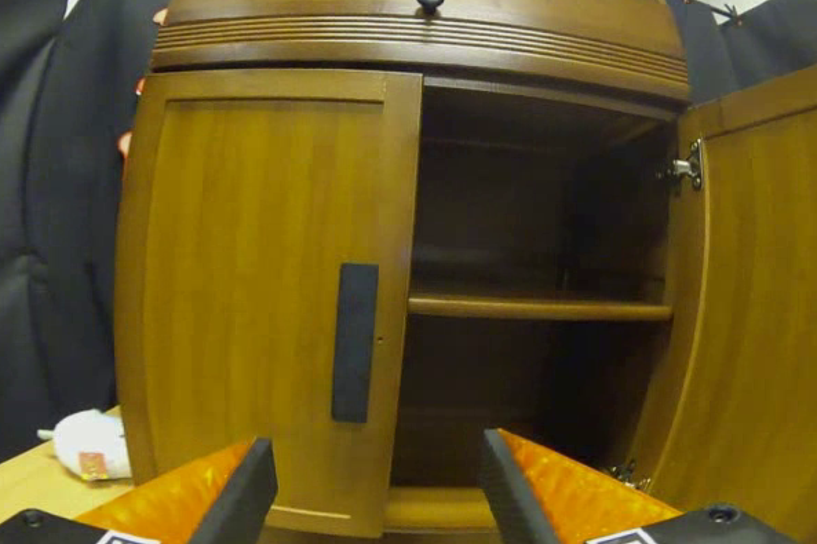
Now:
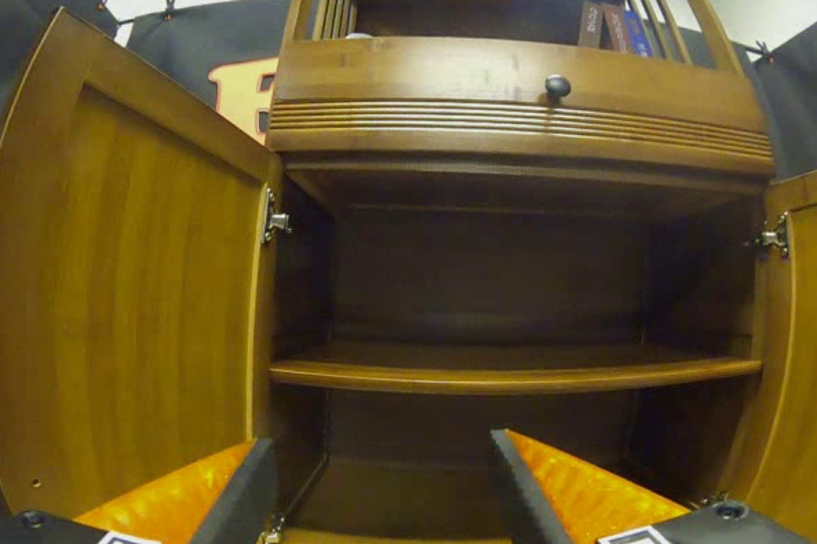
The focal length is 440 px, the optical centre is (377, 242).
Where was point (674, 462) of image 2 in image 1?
[592, 423]
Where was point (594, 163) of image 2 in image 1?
[470, 75]
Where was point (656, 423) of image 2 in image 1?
[574, 379]
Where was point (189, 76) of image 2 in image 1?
[135, 18]
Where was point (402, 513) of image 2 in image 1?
hidden
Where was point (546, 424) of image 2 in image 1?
[460, 369]
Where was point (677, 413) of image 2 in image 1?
[594, 364]
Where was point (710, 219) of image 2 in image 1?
[629, 155]
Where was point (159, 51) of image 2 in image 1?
out of view
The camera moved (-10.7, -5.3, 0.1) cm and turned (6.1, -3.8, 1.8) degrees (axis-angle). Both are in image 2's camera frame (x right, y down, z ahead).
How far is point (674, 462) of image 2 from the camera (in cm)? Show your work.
In image 1: (592, 423)
Lens distortion: too large to triangulate
Depth ≈ 49.0 cm
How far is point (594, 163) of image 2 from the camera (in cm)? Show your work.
In image 1: (470, 75)
Lens distortion: too large to triangulate
Depth ≈ 39.6 cm
